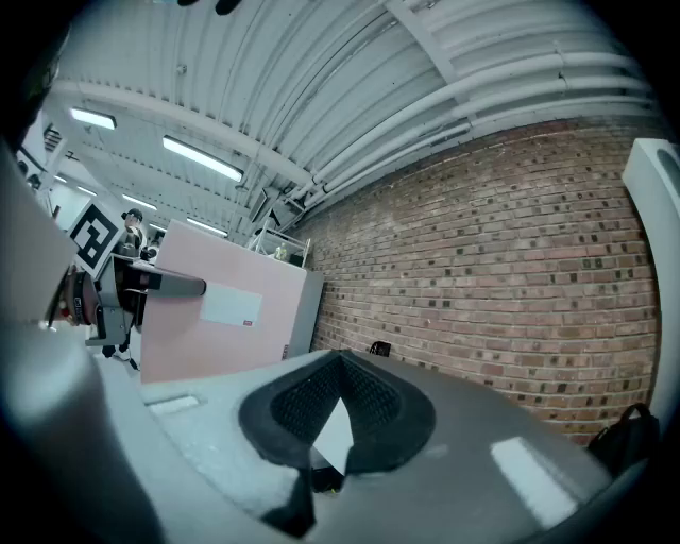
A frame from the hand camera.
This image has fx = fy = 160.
> How much distance separates the camera from the surface at (245, 185)?
98.0 in
> How much distance separates the camera from the surface at (443, 201)?
37.1 in
> How much distance separates the camera from the pink folder @ (201, 323)?
7.2 in
> How much distance separates the camera from the surface at (397, 168)?
54.2 in
> How much distance separates the camera from the surface at (238, 306)?
8.8 in
> How much distance separates the camera from the surface at (385, 158)?
49.9 in
